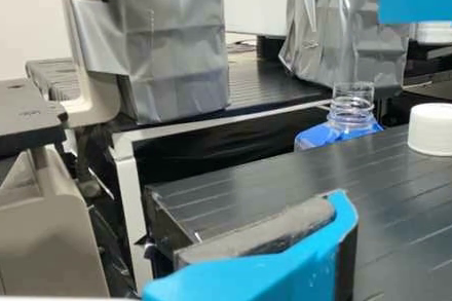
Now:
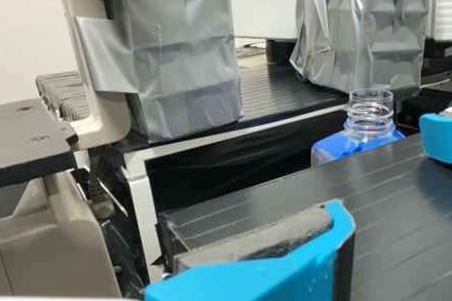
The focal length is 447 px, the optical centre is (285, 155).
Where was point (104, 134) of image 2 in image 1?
[93, 113]
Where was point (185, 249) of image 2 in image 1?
[169, 217]
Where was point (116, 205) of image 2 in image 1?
[102, 188]
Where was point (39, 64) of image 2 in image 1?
[29, 50]
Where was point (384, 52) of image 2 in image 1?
[369, 51]
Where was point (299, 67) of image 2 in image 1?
[287, 62]
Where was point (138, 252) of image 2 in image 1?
[121, 232]
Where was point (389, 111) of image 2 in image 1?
[370, 105]
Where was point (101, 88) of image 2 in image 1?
[93, 68]
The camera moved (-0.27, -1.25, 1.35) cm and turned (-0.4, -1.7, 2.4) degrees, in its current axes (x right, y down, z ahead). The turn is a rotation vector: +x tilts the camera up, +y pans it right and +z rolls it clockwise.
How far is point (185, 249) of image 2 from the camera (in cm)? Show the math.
In image 1: (169, 217)
Lens distortion: small
Corrected for the turn = (169, 217) rotated by (0.4, 1.7, -2.4) degrees = (186, 218)
Parallax in y = 218 - 249 = -31 px
Pixels from centre = 218 - 155 = 63 px
Depth = (focal length × move down - pixels from centre × move ahead) / parallax = (447 × (-1.25) - 63 × 1.35) / (-31) = (-558.75 - 85.05) / (-31) = -643.8 / (-31) = 20.8 cm
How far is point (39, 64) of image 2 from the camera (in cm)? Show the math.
In image 1: (29, 50)
Lens distortion: small
Corrected for the turn = (29, 50) rotated by (0.4, 1.7, -2.4) degrees = (42, 59)
Parallax in y = 59 - 64 = -5 px, too small to triangulate
Depth by eye ≈ 90.7 cm
